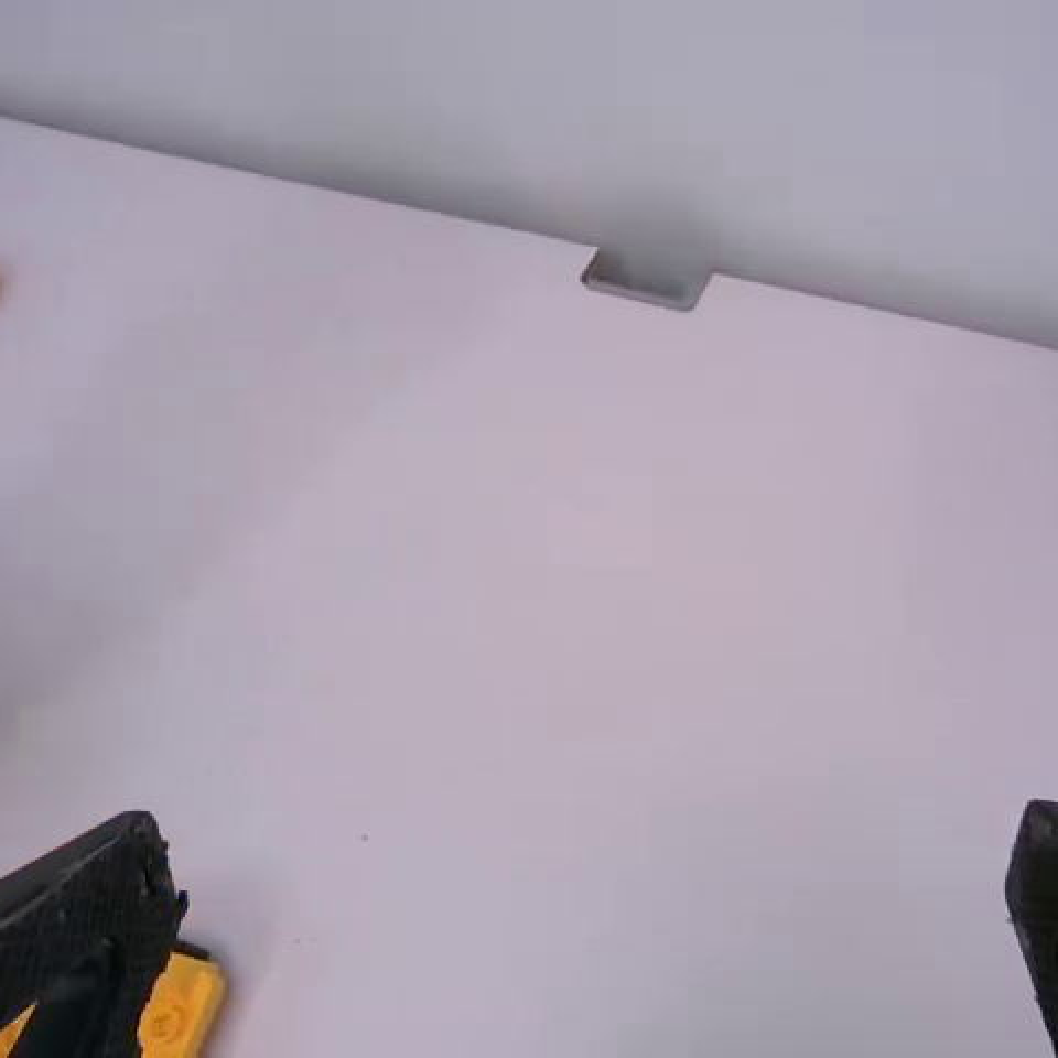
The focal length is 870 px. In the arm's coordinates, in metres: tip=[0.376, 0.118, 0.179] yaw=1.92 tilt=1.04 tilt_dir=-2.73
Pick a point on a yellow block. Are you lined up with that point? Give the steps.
Yellow block: pixel (188, 992)
Spot straight below the gripper: (672, 1023)
Gap right in the picture ~ -0.154 m
Gap up in the picture ~ 0.008 m
Picture right, in the arm's axes = (cos(yaw), sin(yaw)) = (cos(1.92), sin(1.92)) = (-0.342, 0.940)
Picture up, in the arm's axes = (-sin(yaw), cos(yaw)) = (-0.940, -0.342)
Move = gap right * picture right + gap up * picture up = -0.154 * (-0.342, 0.940) + 0.008 * (-0.940, -0.342) = (0.045, -0.147) m
Target = tip + move = (0.376, 0.118) + (0.045, -0.147) = (0.421, -0.029) m
Length of the move = sqrt(0.045**2 + (-0.147)**2) = 0.154 m
Lined up (within 0.02 m)? 0.154 >= 0.02, so no
